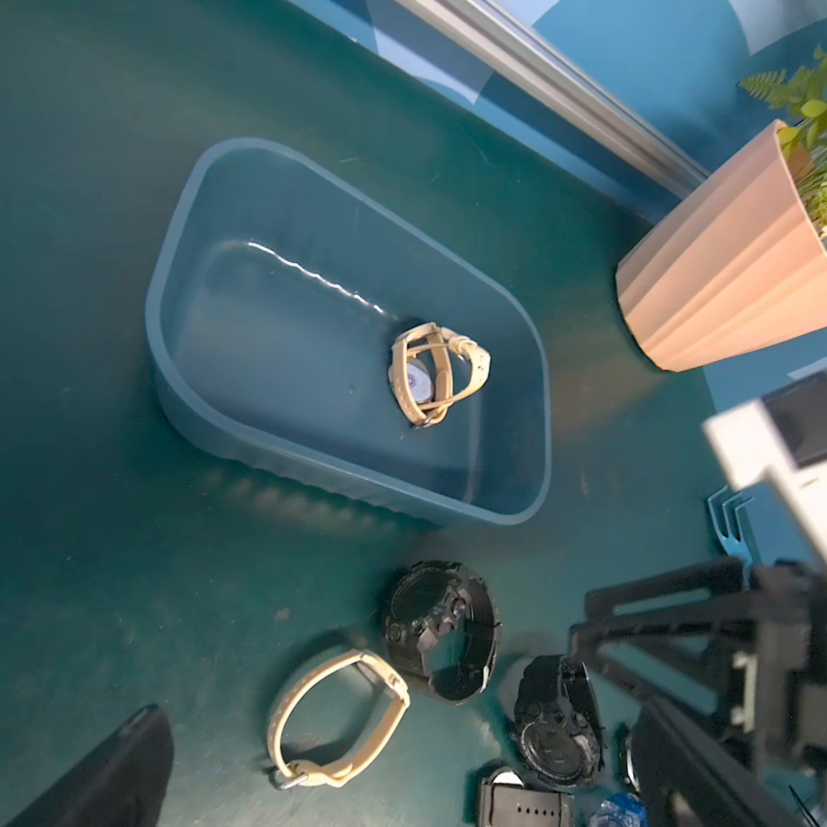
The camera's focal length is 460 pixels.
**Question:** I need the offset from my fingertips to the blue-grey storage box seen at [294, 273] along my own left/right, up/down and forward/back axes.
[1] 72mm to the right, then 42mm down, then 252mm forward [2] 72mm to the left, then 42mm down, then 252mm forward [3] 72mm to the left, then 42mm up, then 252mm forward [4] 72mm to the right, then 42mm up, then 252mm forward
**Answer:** 3

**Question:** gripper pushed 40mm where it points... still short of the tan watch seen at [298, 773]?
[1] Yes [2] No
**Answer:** 1

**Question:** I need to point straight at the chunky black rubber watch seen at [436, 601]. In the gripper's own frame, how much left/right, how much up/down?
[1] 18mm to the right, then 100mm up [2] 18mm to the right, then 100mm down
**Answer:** 2

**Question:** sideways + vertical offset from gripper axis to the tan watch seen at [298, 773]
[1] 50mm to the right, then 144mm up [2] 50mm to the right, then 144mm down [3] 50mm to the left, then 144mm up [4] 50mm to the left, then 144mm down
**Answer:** 4

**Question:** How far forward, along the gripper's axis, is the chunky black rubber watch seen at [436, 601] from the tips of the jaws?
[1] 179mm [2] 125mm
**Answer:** 2

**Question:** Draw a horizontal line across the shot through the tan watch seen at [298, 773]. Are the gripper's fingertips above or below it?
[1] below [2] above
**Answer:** 2

